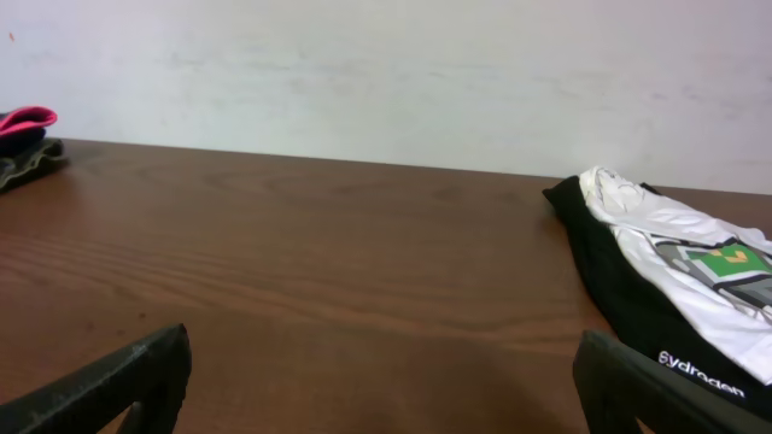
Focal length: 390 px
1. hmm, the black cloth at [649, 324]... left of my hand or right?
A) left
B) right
B
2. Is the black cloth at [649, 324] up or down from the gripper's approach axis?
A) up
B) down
B
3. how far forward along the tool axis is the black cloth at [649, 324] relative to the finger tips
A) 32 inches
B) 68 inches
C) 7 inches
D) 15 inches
C
